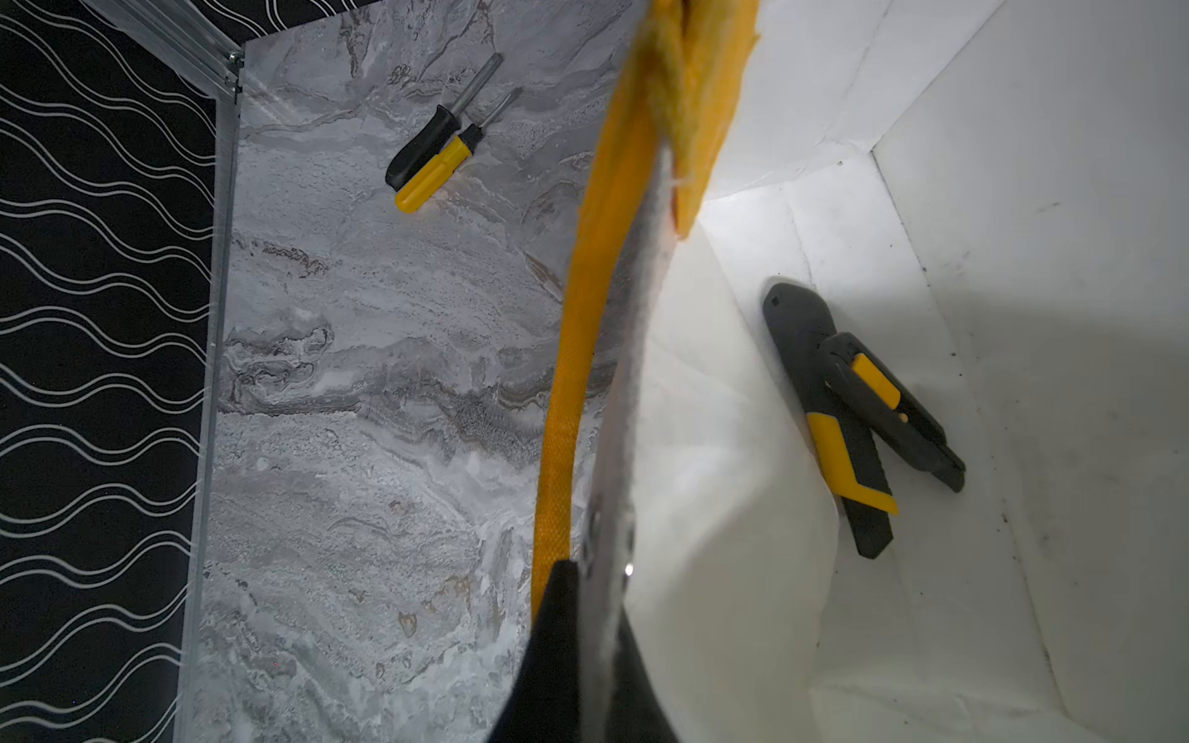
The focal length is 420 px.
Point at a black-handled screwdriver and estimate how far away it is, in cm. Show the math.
Position in the image: (443, 125)
Edges: (390, 185), (501, 54)
Apparent size = √((501 − 390)² + (185 − 54)²) = 172 px
Actual size ≈ 14.5 cm
Distance = focal length × actual size ÷ apparent size = 420 × 14.5 ÷ 172 = 35.4 cm
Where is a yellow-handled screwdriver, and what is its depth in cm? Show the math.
Position in the image: (439, 168)
Edges: (399, 208), (520, 90)
Apparent size = √((520 − 399)² + (208 − 90)²) = 169 px
Actual size ≈ 14.0 cm
Distance = focal length × actual size ÷ apparent size = 420 × 14.0 ÷ 169 = 34.8 cm
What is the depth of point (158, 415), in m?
0.36
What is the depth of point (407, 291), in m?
0.34
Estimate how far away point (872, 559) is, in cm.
24.6
